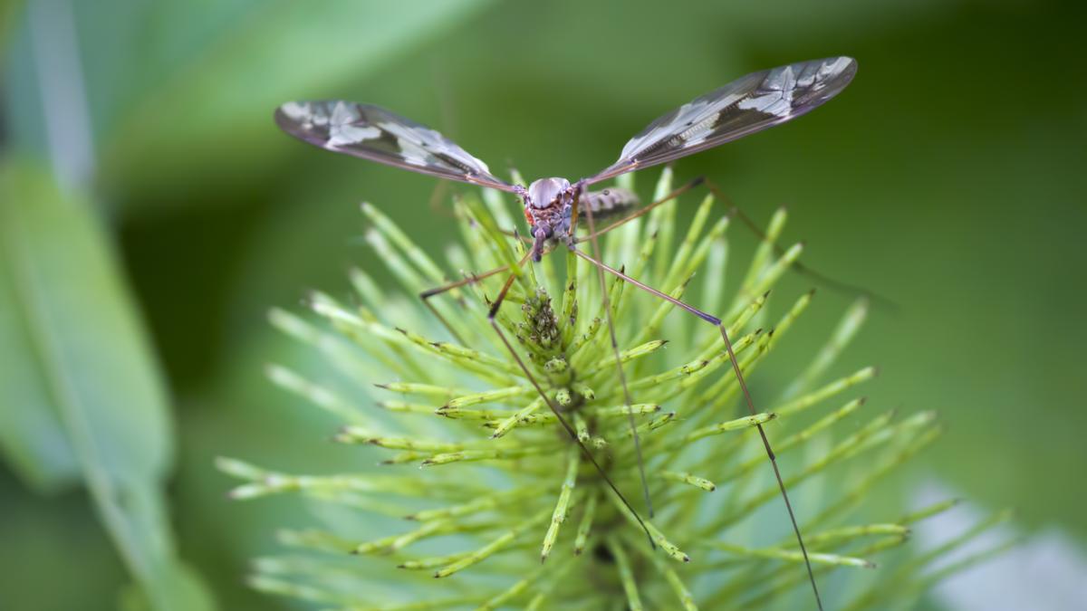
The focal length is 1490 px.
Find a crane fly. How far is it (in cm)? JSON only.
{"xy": [575, 195], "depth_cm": 13.7}
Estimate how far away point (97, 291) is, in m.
0.20
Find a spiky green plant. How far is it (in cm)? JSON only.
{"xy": [528, 470], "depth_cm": 14.7}
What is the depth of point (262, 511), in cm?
19.5
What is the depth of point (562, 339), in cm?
13.3
